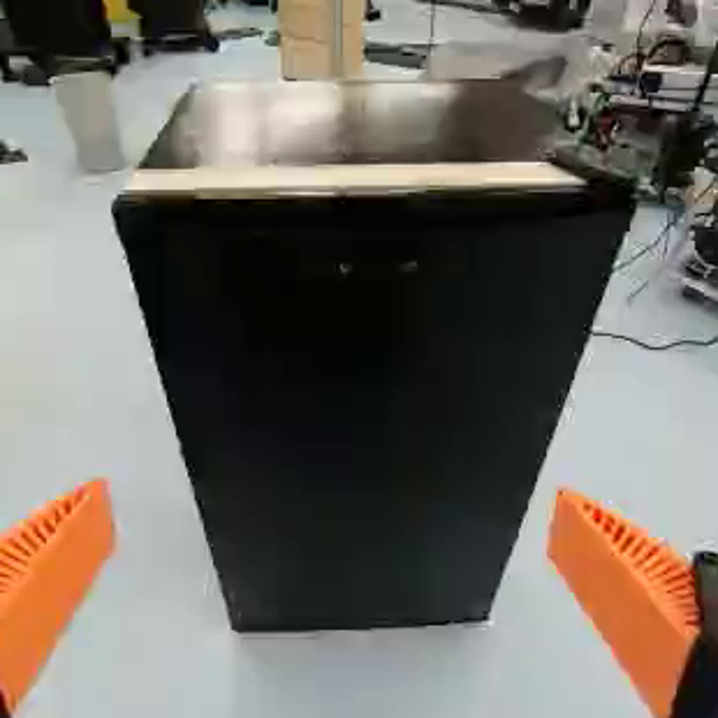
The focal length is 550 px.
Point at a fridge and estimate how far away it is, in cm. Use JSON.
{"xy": [374, 399], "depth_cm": 62.9}
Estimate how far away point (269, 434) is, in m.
0.660
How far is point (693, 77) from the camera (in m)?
2.075
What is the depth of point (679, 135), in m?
2.137
